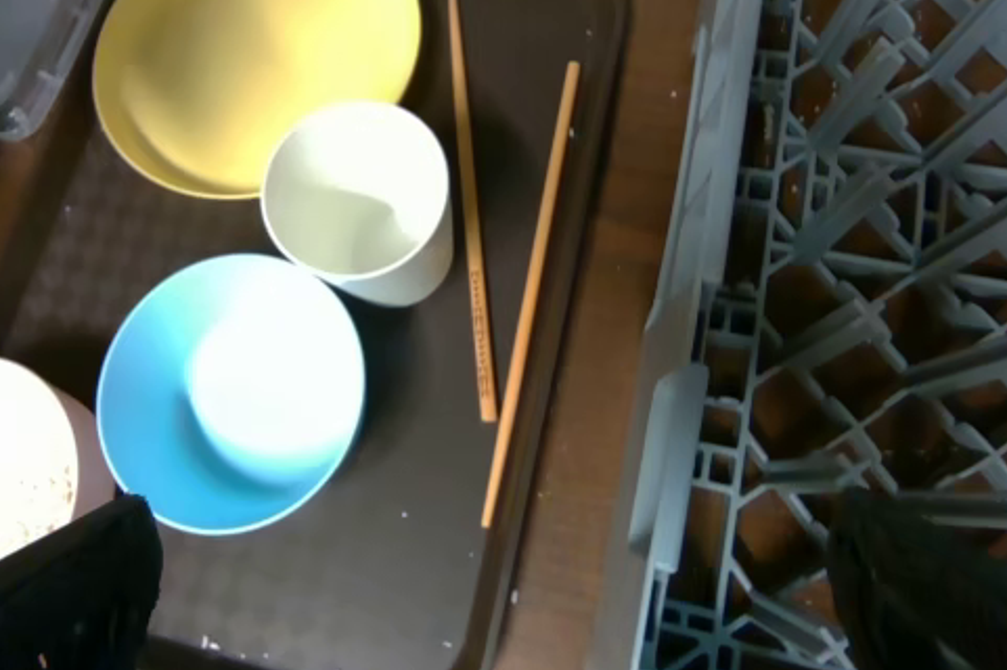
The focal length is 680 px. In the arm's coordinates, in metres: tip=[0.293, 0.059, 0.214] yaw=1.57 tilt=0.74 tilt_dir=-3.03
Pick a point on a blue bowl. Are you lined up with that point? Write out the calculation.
Blue bowl: at (231, 377)
Spot straight below the gripper: (532, 531)
Offset right in the picture ≈ -0.148 m
Offset up in the picture ≈ 0.072 m
Picture right, in the arm's axes = (cos(yaw), sin(yaw)) = (cos(1.57), sin(1.57)) = (0.001, 1.000)
Picture up, in the arm's axes = (-sin(yaw), cos(yaw)) = (-1.000, 0.001)
Move = offset right × picture right + offset up × picture up = -0.148 × (0.001, 1.000) + 0.072 × (-1.000, 0.001) = (-0.072, -0.148) m
Target = tip + move = (0.293, 0.059) + (-0.072, -0.148) = (0.221, -0.089) m
Distance to move = √((-0.072)² + (-0.148)²) = 0.165 m
Lined up (within 0.02 m)? 0.165 ≥ 0.02, so no
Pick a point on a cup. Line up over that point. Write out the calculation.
Cup: at (356, 220)
Spot straight below the gripper: (532, 531)
Offset right in the picture ≈ -0.085 m
Offset up in the picture ≈ 0.149 m
Picture right, in the arm's axes = (cos(yaw), sin(yaw)) = (cos(1.57), sin(1.57)) = (0.001, 1.000)
Picture up, in the arm's axes = (-sin(yaw), cos(yaw)) = (-1.000, 0.001)
Move = offset right × picture right + offset up × picture up = -0.085 × (0.001, 1.000) + 0.149 × (-1.000, 0.001) = (-0.149, -0.085) m
Target = tip + move = (0.293, 0.059) + (-0.149, -0.085) = (0.144, -0.026) m
Distance to move = √((-0.149)² + (-0.085)²) = 0.172 m
Lined up before moving (within 0.02 m)? 0.172 ≥ 0.02, so no
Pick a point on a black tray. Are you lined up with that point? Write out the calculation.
Black tray: at (356, 593)
Spot straight below the gripper: (532, 531)
Offset right in the picture ≈ -0.080 m
Offset up in the picture ≈ -0.027 m
Picture right, in the arm's axes = (cos(yaw), sin(yaw)) = (cos(1.57), sin(1.57)) = (0.001, 1.000)
Picture up, in the arm's axes = (-sin(yaw), cos(yaw)) = (-1.000, 0.001)
Move = offset right × picture right + offset up × picture up = -0.080 × (0.001, 1.000) + (-0.027) × (-1.000, 0.001) = (0.027, -0.080) m
Target = tip + move = (0.293, 0.059) + (0.027, -0.080) = (0.320, -0.021) m
Distance to move = √(0.027² + (-0.080)²) = 0.084 m
Lined up (within 0.02 m)? 0.084 ≥ 0.02, so no
